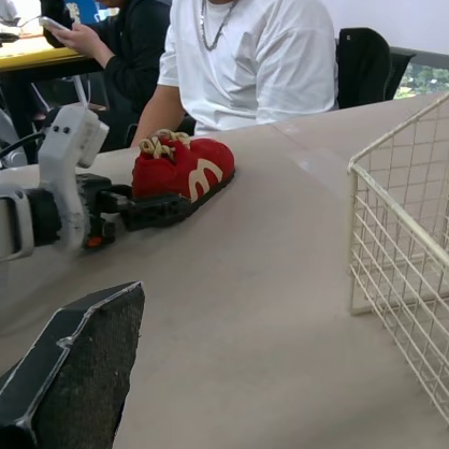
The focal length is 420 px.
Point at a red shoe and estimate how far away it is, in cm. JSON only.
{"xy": [174, 164], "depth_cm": 41.7}
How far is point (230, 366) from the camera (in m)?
0.242
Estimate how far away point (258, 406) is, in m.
0.218
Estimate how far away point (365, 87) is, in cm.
85.2
